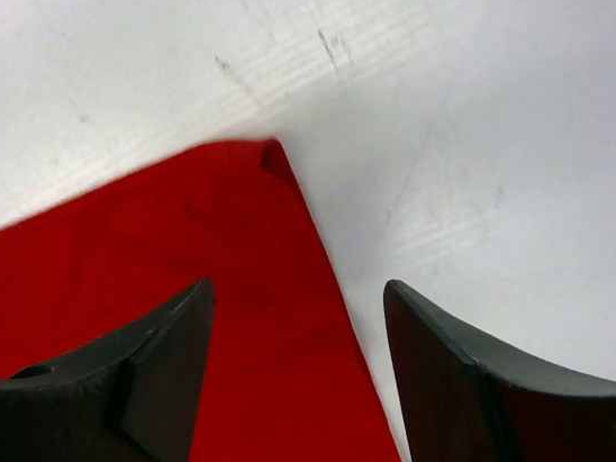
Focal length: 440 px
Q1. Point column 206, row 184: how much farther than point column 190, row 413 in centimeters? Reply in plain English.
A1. The camera's distance to point column 206, row 184 is greater than its distance to point column 190, row 413 by 7.8 cm.

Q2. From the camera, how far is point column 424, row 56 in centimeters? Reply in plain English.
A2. Point column 424, row 56 has a depth from the camera of 18.0 cm.

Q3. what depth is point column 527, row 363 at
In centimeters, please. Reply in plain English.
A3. From where the picture was taken, point column 527, row 363 is about 7.9 cm away.

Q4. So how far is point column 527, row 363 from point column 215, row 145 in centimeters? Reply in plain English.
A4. The distance of point column 527, row 363 from point column 215, row 145 is about 15.0 cm.

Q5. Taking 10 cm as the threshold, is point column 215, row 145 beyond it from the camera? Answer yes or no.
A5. yes

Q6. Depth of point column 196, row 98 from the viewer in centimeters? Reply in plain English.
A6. From the lens, point column 196, row 98 is about 18.7 cm away.

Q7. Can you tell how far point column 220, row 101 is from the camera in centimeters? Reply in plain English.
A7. As far as I can tell, point column 220, row 101 is 18.7 cm from the camera.

